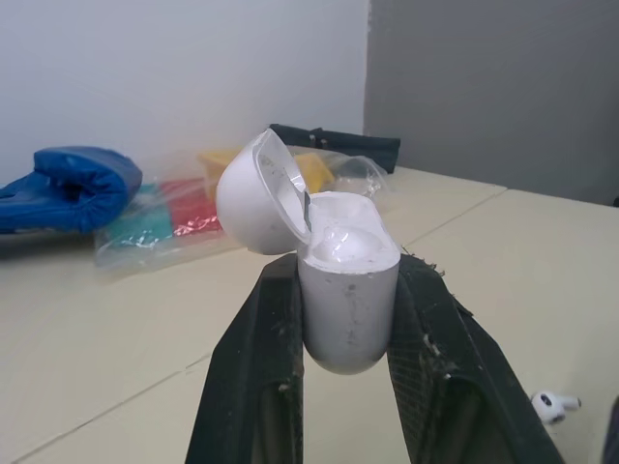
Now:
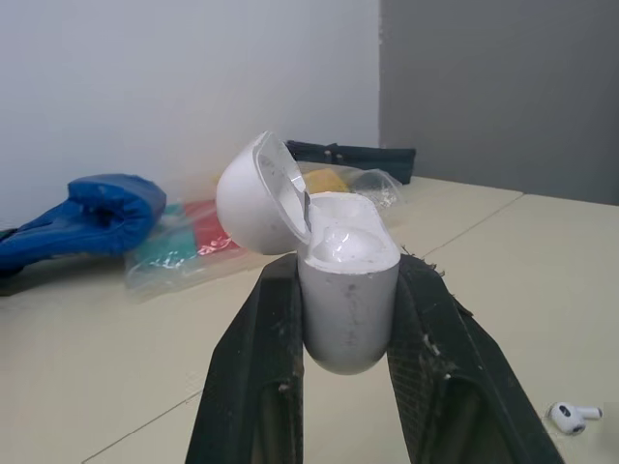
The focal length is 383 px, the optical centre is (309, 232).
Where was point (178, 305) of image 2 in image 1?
[151, 286]
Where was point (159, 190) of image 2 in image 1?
[135, 167]
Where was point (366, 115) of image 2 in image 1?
[352, 102]
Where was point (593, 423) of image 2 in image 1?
[572, 413]
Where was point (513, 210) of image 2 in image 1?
[495, 203]
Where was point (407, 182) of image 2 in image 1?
[391, 171]
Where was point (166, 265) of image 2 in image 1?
[140, 244]
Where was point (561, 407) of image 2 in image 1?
[542, 396]
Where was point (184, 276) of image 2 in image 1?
[158, 256]
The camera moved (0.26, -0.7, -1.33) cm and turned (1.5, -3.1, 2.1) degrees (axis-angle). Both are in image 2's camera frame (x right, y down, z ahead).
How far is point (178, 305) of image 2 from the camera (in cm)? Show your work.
Same point in image 1: (151, 286)
Lens distortion: small
With the camera's turn undone = (151, 286) rotated by (-1.5, 3.1, -2.1) degrees = (176, 300)
Parallax in y = 300 - 305 = -5 px, too small to triangulate
Depth ≈ 37.4 cm
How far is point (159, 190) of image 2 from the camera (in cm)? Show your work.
Same point in image 1: (135, 167)
Lens distortion: small
With the camera's turn undone = (135, 167) rotated by (-1.5, 3.1, -2.1) degrees = (158, 184)
Parallax in y = 184 - 190 = -6 px, too small to triangulate
Depth ≈ 51.1 cm
